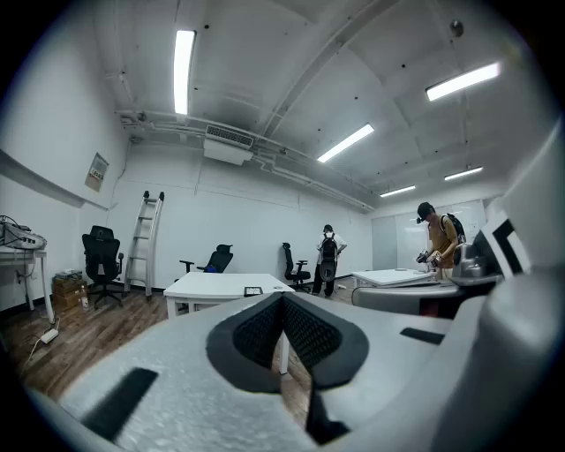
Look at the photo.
Which lies at the greater depth: pixel [259, 229] or pixel [215, 210]? Tell me briefly. Looks like pixel [259, 229].
Estimate the distance that separates pixel [235, 152] and pixel [360, 161]. Tell me briefly. Approximately 374 centimetres.
hey which is further back, pixel [235, 152] or pixel [360, 161]
Answer in a sentence. Pixel [360, 161] is further.
How far away from the viewer does pixel [207, 271] sit? Tell me briefly. Somewhere near 153 centimetres.
Give the depth of pixel [227, 184] relative to the camera. Answer in a sentence. I'd say 286 centimetres.
Depth reading at pixel [199, 142]? Tell me briefly. Around 251 centimetres.
